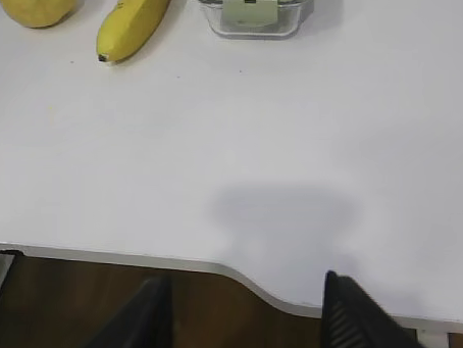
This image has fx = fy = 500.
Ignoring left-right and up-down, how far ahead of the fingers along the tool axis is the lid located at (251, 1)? about 35.2 centimeters
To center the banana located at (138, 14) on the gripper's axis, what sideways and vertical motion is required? 8.8 centimeters to the left / 4.2 centimeters up
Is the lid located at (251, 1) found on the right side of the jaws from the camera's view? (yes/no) yes
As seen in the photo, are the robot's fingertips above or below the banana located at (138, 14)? below
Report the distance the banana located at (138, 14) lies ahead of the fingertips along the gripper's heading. about 38.3 centimeters
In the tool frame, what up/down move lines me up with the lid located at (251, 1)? 5.4 centimeters up
